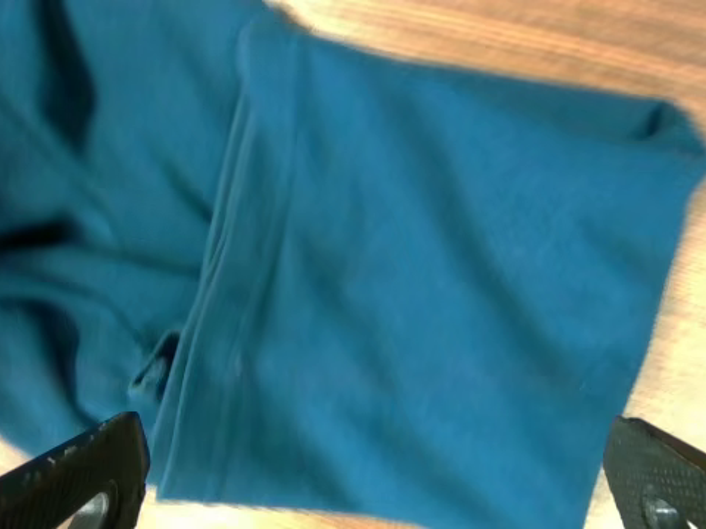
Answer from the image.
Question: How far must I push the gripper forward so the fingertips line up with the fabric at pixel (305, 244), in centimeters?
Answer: 12.2

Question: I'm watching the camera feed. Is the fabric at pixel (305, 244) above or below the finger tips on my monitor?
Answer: above

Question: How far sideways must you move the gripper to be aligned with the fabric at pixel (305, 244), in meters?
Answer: left 0.036

